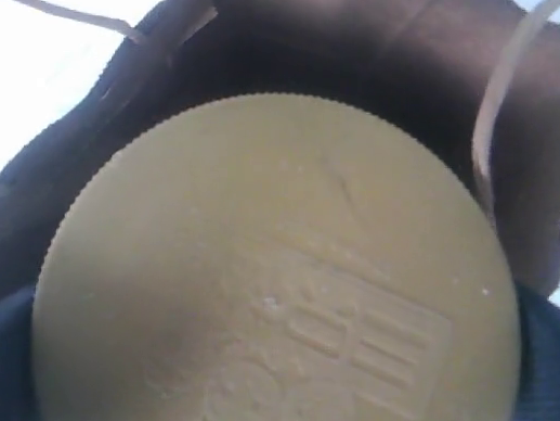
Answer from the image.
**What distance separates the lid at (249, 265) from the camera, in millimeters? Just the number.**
97

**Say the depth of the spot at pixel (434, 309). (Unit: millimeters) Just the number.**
98

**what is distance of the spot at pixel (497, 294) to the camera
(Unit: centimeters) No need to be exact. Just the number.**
10

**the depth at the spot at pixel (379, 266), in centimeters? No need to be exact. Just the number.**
10

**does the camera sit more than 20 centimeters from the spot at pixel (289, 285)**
no

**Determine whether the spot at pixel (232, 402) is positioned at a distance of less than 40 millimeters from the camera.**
no

